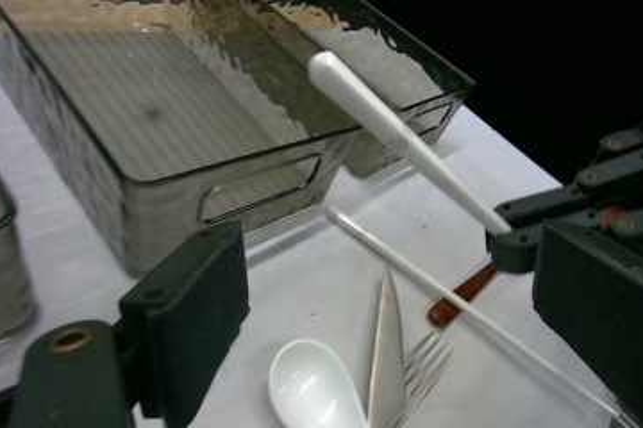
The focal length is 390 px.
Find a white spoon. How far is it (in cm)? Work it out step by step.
Pixel: (311, 387)
Opposite edges: (268, 383), (352, 383)
Size in the image = 352 - 268 = 84 px
Actual size ~ 4.4 cm
Depth = focal length * actual size / size in the image = 390 * 4.4 / 84 = 20.4 cm
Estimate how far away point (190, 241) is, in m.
0.085
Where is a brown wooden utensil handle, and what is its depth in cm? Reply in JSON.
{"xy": [443, 312], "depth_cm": 27.1}
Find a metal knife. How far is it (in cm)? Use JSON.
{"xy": [388, 373], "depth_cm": 22.1}
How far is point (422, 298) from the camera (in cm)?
28.4
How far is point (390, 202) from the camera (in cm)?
34.1
